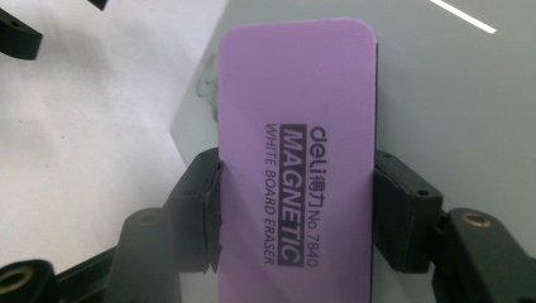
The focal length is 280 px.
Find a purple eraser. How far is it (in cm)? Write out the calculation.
Location: (298, 66)
Endpoints: (223, 160), (373, 160)
Size in the image = 373 − 223 = 150 px
Physical size ≈ 4.3 cm
Depth = focal length × physical size ÷ size in the image = 280 × 4.3 ÷ 150 = 8.0 cm
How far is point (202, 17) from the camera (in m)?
0.352
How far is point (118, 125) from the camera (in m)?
0.211
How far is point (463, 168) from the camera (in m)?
0.095
